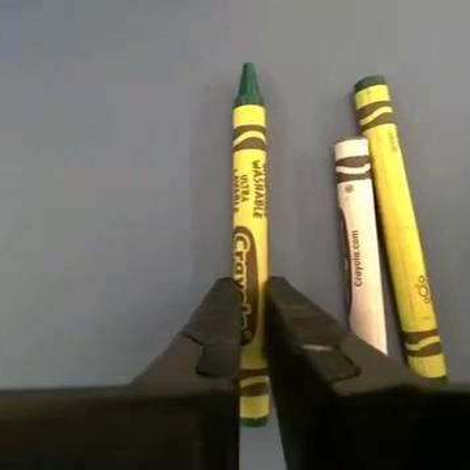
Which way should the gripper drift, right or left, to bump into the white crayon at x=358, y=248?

right

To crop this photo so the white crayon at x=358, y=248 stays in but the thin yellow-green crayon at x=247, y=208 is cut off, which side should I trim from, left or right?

left

